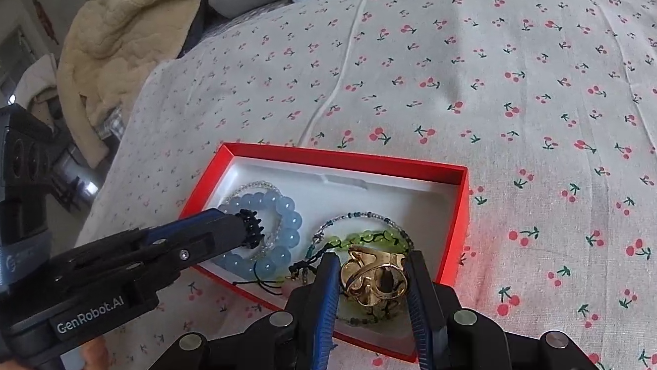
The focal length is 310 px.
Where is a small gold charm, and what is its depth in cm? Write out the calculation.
Location: (373, 276)
Opposite edges: (368, 307), (380, 250)
Size in pixels = sqrt((380 - 368)^2 + (307 - 250)^2) = 58 px
Physical size ≈ 2.5 cm
Depth = focal length * physical size / size in pixels = 310 * 2.5 / 58 = 13.4 cm
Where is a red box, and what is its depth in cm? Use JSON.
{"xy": [428, 193], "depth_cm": 15.8}
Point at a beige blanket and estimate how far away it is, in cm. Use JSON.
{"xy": [133, 20], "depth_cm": 60.2}
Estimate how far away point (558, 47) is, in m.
0.24
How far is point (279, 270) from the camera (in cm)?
15.9
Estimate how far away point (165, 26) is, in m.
0.61
